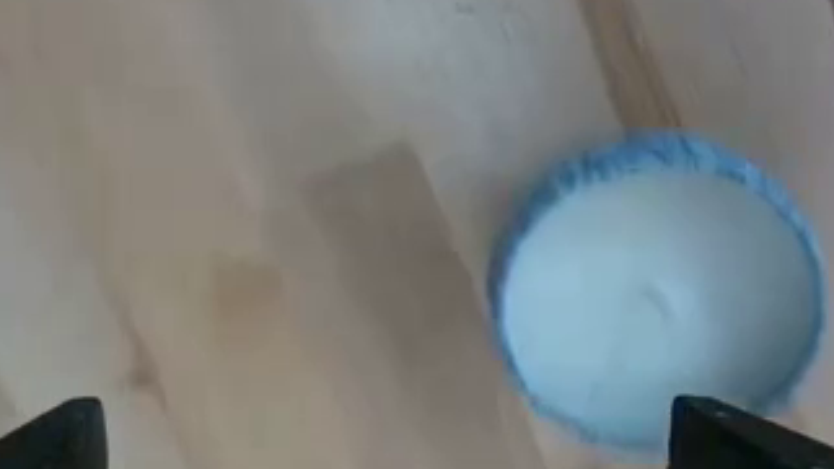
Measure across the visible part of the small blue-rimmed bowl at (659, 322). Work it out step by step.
True span ≈ 5.9 cm
Opposite edges: (504, 356), (812, 226)
Apparent span = √((812 - 504)² + (356 - 226)²) = 334 px
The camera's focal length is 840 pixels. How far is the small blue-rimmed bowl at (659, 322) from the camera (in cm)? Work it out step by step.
Depth = focal length × true span / apparent span = 840 × 5.9 / 334 = 14.8 cm
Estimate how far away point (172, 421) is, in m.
0.228
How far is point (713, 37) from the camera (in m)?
0.170
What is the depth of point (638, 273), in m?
0.160
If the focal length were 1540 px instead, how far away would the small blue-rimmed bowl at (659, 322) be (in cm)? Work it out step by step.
Depth = focal length × true span / apparent span = 1540 × 5.9 / 334 = 27.2 cm
